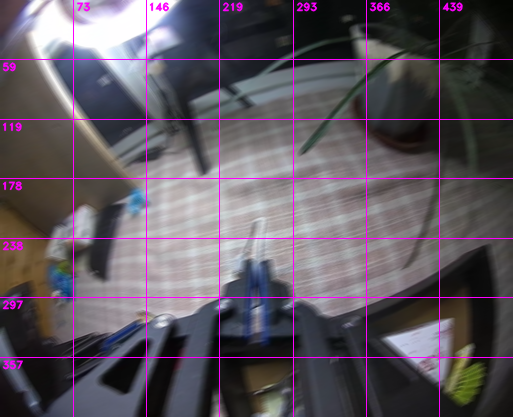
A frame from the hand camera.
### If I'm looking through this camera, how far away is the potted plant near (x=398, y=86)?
Approx. 14.2cm

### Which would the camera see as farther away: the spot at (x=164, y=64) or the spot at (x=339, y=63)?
The spot at (x=339, y=63)

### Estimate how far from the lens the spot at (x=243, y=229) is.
Approx. 23.8cm

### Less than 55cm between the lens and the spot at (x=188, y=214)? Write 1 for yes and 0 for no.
1

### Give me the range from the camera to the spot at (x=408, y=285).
Approx. 16.4cm

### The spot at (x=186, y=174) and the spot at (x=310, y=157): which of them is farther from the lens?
The spot at (x=186, y=174)

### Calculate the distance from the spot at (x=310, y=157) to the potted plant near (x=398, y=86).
Approx. 15.2cm

